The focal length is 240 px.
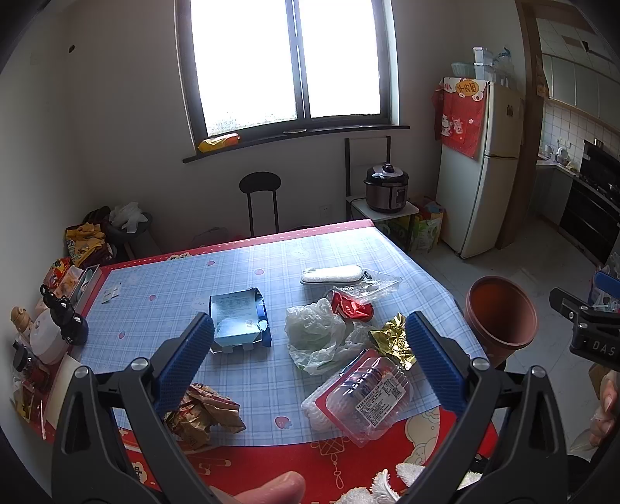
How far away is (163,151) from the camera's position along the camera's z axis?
1.156 meters

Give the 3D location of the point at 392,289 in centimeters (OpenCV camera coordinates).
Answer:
(16.5, 8.3, 45.7)

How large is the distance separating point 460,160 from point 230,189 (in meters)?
1.619

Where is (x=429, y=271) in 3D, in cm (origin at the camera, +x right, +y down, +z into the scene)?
(88.2, 17.0, 161.0)

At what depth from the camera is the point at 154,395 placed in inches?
2.29

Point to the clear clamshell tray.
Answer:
[360,396]

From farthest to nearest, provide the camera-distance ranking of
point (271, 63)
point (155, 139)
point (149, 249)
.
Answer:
point (149, 249)
point (271, 63)
point (155, 139)

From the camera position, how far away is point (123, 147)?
1.031m

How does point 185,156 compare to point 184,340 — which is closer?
point 184,340

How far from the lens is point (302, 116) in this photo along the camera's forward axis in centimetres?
143.6

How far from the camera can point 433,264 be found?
1667 mm

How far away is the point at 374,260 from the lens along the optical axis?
0.667 metres

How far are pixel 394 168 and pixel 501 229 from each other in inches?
48.52

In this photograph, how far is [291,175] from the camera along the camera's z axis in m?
1.523

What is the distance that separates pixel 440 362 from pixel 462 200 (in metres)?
1.841

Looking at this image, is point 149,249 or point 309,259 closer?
point 309,259

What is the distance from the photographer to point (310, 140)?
1.427 meters

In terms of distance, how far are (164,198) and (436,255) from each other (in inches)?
80.27
